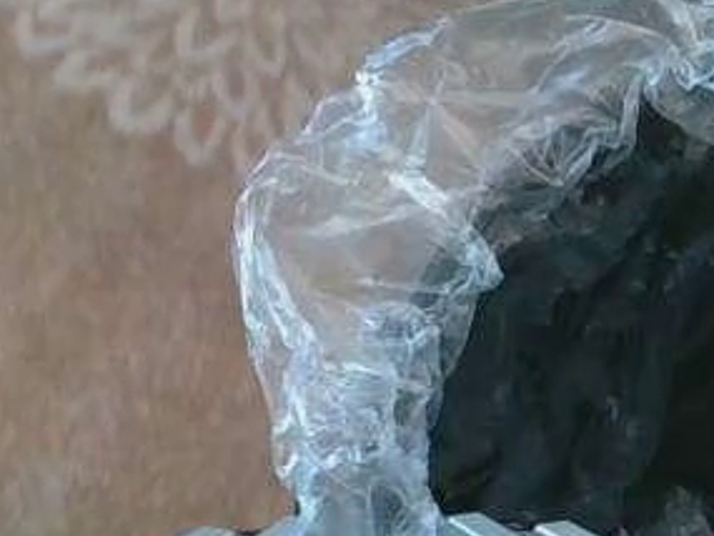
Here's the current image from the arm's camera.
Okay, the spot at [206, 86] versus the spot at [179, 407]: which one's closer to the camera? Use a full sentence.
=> Of the two, the spot at [206, 86] and the spot at [179, 407], the one nearest the camera is the spot at [179, 407].
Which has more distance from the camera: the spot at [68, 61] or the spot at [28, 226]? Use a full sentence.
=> In this photo, of the spot at [28, 226] and the spot at [68, 61], the more distant one is the spot at [68, 61].
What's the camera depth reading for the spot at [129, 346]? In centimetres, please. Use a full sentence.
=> The camera sees the spot at [129, 346] at a depth of 55.6 cm.
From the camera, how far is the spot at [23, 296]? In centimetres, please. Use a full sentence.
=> In this image, the depth of the spot at [23, 296] is roughly 54.5 cm.
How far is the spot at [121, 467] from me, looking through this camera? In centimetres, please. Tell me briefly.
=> The camera depth at the spot at [121, 467] is 51.1 cm.
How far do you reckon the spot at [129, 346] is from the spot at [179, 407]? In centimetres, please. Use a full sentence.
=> Taking depth into account, the spot at [129, 346] and the spot at [179, 407] are 4.6 cm apart.
